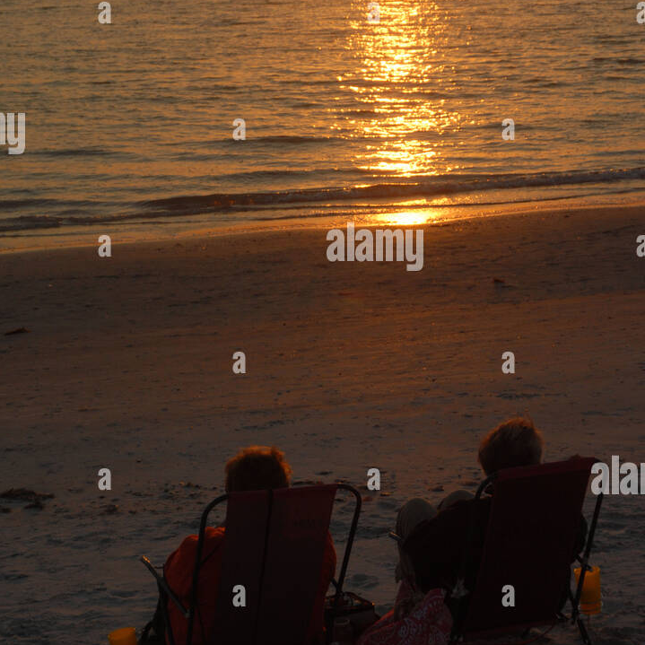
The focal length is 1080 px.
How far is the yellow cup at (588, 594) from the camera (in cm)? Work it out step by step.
Endpoints: (586, 565), (589, 617)
Real size ≈ 22.6 cm
Size in the image = √((589 - 586)² + (617 - 565)²) = 52 px
Depth = focal length · real size / size in the image = 1080 · 22.6 / 52 = 469.4 cm
